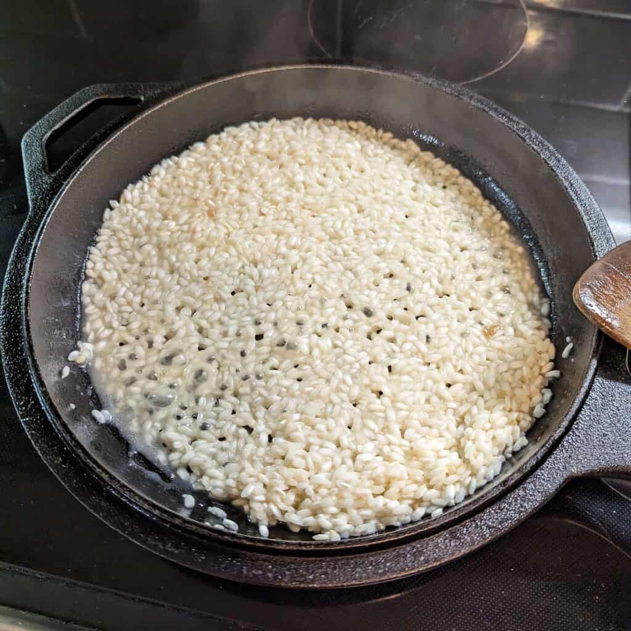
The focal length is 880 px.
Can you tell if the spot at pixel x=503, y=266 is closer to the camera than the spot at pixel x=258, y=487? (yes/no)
No.

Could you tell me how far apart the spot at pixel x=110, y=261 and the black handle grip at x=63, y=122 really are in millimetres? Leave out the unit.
67

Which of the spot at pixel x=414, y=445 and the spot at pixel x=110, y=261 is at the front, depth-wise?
spot at pixel x=414, y=445

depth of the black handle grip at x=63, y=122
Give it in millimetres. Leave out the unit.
400

